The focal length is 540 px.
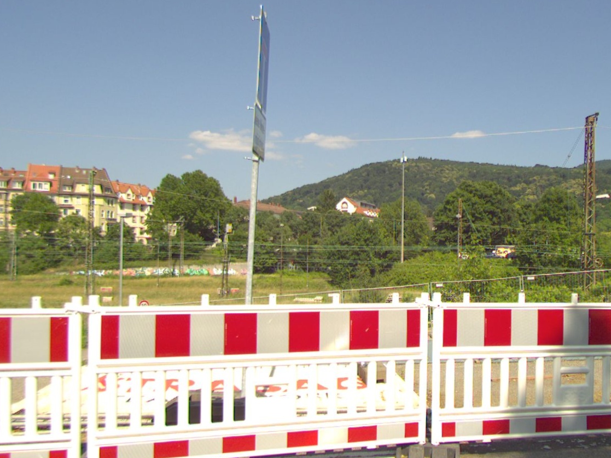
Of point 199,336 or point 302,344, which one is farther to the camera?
point 199,336

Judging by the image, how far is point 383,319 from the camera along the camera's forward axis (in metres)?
24.9

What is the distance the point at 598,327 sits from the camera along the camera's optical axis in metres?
18.1

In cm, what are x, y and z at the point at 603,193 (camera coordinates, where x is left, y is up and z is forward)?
(-1842, 216, 3216)

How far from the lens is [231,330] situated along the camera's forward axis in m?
25.9

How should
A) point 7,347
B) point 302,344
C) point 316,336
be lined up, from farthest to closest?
point 7,347 → point 316,336 → point 302,344

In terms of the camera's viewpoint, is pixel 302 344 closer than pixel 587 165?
Yes

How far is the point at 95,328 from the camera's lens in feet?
93.4

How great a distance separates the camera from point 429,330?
804 inches

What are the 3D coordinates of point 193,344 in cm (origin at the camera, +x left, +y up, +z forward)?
(509, -508, 2528)

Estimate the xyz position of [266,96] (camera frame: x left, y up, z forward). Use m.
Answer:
(0.24, 0.81, 3.50)

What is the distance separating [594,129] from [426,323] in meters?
19.1

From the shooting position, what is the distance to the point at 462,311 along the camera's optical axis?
24.5m

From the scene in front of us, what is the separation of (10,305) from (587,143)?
58.8 m

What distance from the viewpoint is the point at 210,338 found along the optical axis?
25885 millimetres

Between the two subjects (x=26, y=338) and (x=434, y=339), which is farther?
(x=26, y=338)

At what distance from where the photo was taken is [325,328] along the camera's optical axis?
24.8 m

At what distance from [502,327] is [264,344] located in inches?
379

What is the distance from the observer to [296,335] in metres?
24.5

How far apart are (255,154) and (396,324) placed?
69.4 ft

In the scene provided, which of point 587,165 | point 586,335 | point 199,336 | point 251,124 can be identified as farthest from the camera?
point 587,165

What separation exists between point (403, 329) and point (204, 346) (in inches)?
339

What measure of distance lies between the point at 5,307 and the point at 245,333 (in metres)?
45.9
